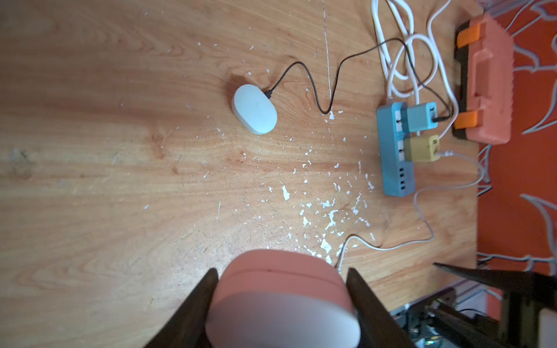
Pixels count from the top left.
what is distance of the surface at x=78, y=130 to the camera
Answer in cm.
18.2
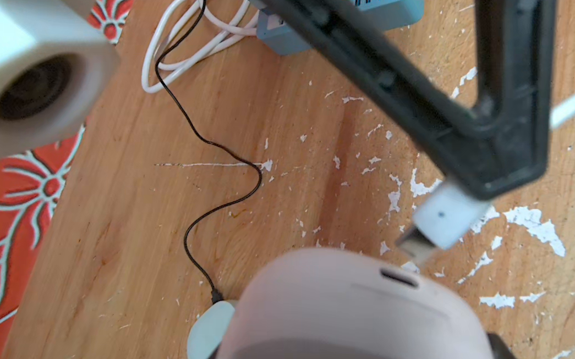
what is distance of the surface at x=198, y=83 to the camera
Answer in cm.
45.2
